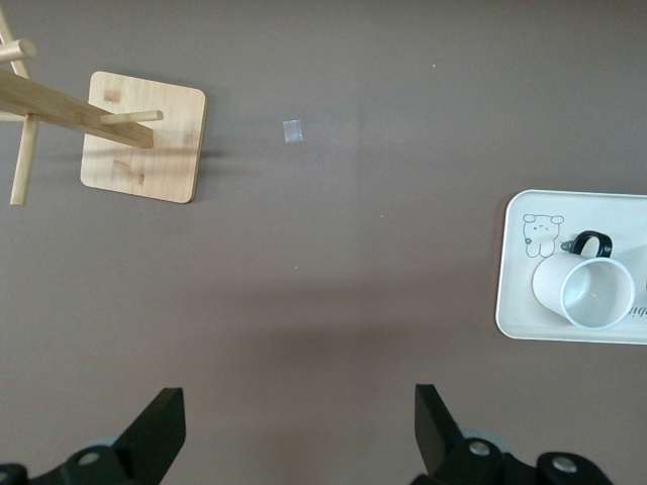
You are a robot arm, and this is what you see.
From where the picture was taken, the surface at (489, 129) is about 55.1 cm away.
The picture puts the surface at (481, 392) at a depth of 59.4 cm.
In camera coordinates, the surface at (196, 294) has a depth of 57.8 cm.
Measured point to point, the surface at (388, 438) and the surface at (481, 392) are 15.9 cm apart.
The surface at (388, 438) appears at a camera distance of 60.2 cm.
